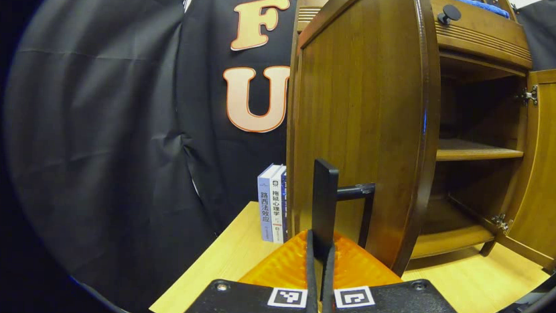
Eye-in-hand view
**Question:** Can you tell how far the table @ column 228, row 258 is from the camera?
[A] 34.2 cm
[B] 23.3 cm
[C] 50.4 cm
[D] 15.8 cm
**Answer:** [C] 50.4 cm

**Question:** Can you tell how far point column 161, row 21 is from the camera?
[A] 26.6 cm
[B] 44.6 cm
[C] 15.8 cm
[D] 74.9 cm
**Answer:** [D] 74.9 cm

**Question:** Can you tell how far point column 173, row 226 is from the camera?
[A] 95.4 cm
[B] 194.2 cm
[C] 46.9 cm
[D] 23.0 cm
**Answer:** [A] 95.4 cm

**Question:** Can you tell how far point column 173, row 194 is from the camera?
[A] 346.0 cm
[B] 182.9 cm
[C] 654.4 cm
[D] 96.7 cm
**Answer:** [D] 96.7 cm

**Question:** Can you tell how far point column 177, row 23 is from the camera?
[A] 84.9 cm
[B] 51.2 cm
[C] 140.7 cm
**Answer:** [A] 84.9 cm

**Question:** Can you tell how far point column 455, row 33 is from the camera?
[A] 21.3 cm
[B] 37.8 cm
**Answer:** [A] 21.3 cm

